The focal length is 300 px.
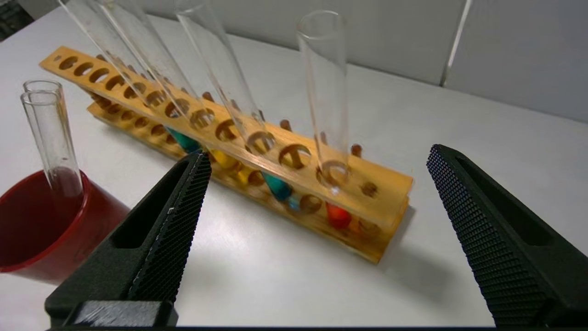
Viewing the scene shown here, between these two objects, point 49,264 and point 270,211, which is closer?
point 49,264

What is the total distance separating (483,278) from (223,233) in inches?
8.88

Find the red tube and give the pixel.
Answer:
[337,215]

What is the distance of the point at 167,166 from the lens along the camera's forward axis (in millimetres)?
334

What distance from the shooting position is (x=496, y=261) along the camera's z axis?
0.084m

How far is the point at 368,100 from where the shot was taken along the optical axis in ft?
1.122

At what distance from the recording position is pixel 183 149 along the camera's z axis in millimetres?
323

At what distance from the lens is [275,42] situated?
0.434m

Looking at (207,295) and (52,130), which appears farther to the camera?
(207,295)

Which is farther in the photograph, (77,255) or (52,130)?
(77,255)

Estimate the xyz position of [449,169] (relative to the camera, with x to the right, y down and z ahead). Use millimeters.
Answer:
(56, 0, 108)

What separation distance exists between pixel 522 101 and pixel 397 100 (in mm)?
120

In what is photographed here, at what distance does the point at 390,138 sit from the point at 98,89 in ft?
0.958

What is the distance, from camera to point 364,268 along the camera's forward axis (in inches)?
9.45

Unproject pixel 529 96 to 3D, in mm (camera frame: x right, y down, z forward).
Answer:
(227, -71, 289)

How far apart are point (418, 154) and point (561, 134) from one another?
0.434 ft

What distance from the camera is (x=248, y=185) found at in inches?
11.30

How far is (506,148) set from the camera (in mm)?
280
